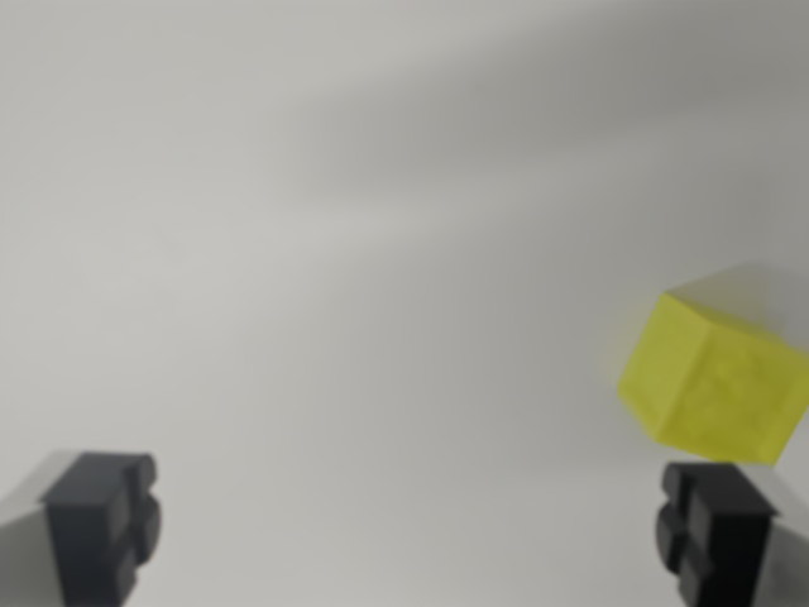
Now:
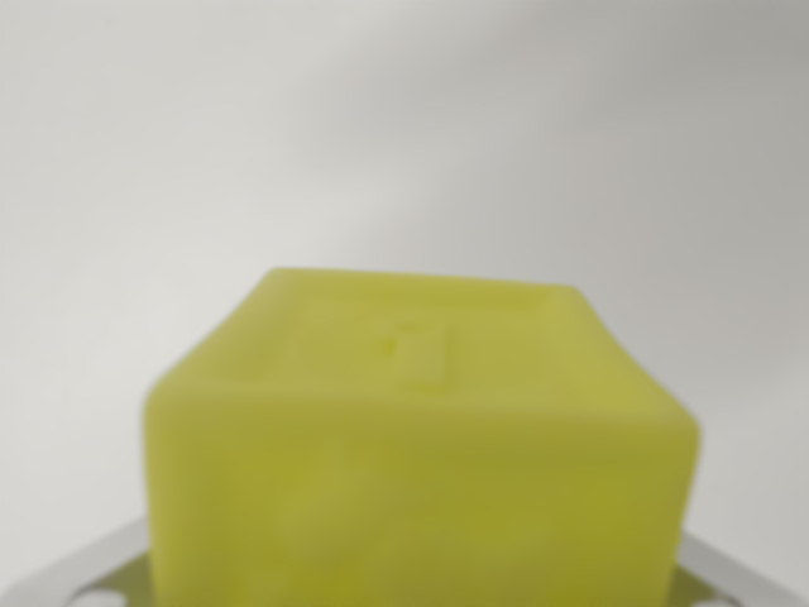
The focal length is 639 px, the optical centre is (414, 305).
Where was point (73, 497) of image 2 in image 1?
[251, 507]
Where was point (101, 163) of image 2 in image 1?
[417, 209]
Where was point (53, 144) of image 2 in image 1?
[379, 179]
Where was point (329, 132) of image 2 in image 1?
[642, 242]
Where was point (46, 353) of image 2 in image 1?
[285, 366]
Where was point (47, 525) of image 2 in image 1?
[211, 527]
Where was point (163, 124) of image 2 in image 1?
[492, 191]
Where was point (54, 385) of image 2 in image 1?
[280, 397]
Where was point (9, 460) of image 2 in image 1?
[201, 456]
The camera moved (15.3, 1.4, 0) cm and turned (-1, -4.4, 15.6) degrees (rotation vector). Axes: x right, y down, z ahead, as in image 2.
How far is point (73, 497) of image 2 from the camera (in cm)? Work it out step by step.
Same point in image 1: (251, 507)
Lens distortion: small
Without the rotation = (251, 507) rotated by (1, 4.4, -15.6) degrees = (360, 521)
Parallax in x = 360 − 73 = 287 px
Pixels from centre = 360 − 414 = -54 px
Depth = (focal length × move right − pixels from centre × move ahead) ÷ parallax = (639 × 15.3 − (-54) × 0) ÷ 287 = (9776.7 − 0) ÷ 287 = 9776.7 ÷ 287 = 34.1 cm
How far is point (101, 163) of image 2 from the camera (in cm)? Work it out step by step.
Same point in image 1: (417, 209)
Lens distortion: small
Without the rotation = (417, 209) rotated by (1, 4.4, -15.6) degrees = (438, 194)
Parallax in x = 438 − 101 = 337 px
Pixels from centre = 438 − 414 = 24 px
Depth = (focal length × move right − pixels from centre × move ahead) ÷ parallax = (639 × 15.3 − 24 × 0) ÷ 337 = (9776.7 − 0) ÷ 337 = 9776.7 ÷ 337 = 29.0 cm
